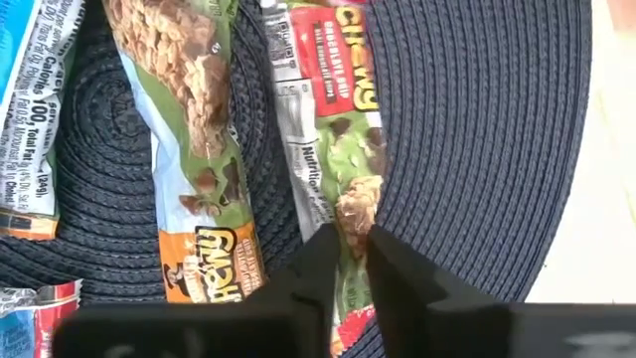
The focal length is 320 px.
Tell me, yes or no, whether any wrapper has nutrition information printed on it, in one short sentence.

Yes, nutrition information is printed on a wrapper.

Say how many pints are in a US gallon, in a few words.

Eight pints

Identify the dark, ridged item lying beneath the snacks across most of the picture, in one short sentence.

It is a dark woven placemat.

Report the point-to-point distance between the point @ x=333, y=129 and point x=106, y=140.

7.7 cm

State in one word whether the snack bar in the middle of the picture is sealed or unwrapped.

Sealed

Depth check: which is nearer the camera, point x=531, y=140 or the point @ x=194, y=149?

the point @ x=194, y=149

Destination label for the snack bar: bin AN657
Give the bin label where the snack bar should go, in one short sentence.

The snack bar should go in bin AN657.

